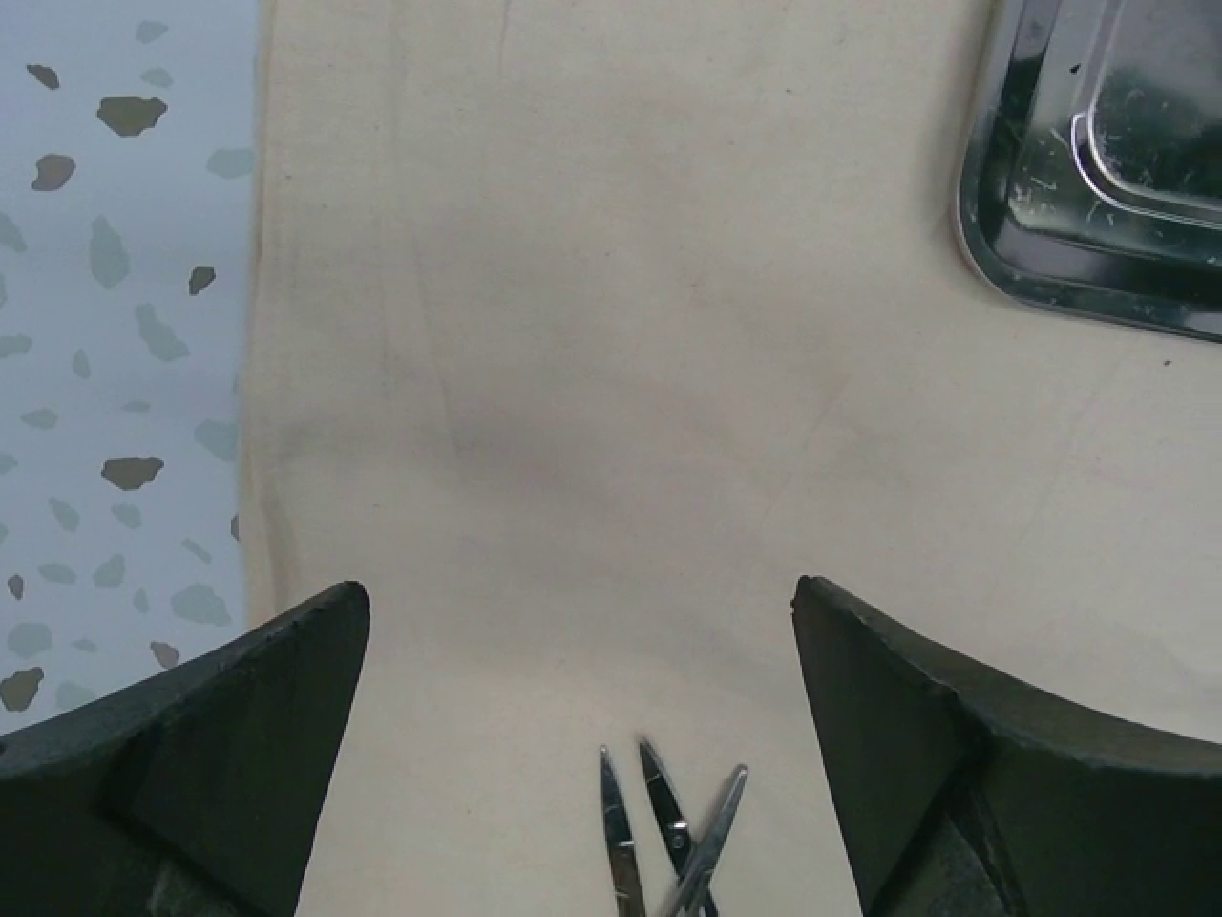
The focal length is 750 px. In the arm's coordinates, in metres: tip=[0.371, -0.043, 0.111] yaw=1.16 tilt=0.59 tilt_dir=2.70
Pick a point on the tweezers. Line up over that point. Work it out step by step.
Tweezers: at (694, 860)
Spot straight below the gripper: (588, 469)
Offset right in the image ≈ 0.039 m
Offset up in the image ≈ -0.154 m
Image right, in the arm's axes = (cos(yaw), sin(yaw)) = (cos(1.16), sin(1.16)) = (0.399, 0.917)
Image up, in the arm's axes = (-sin(yaw), cos(yaw)) = (-0.917, 0.399)
Move = offset right × image right + offset up × image up = 0.039 × (0.399, 0.917) + (-0.154) × (-0.917, 0.399) = (0.157, -0.026) m
New position = tip + move = (0.371, -0.043) + (0.157, -0.026) = (0.528, -0.069) m
Distance to move = √(0.157² + (-0.026)²) = 0.159 m
Lined up before moving (within 0.02 m)? 0.159 ≥ 0.02, so no
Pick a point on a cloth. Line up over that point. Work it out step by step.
Cloth: at (631, 344)
Spot straight below the gripper: (588, 469)
Offset right in the image ≈ 0.013 m
Offset up in the image ≈ 0.040 m
Image right, in the arm's axes = (cos(yaw), sin(yaw)) = (cos(1.16), sin(1.16)) = (0.399, 0.917)
Image up, in the arm's axes = (-sin(yaw), cos(yaw)) = (-0.917, 0.399)
Move = offset right × image right + offset up × image up = 0.013 × (0.399, 0.917) + 0.040 × (-0.917, 0.399) = (-0.031, 0.028) m
New position = tip + move = (0.371, -0.043) + (-0.031, 0.028) = (0.340, -0.015) m
Distance to move = √((-0.031)² + 0.028²) = 0.042 m
Lined up before moving (within 0.02 m)? 0.042 ≥ 0.02, so no
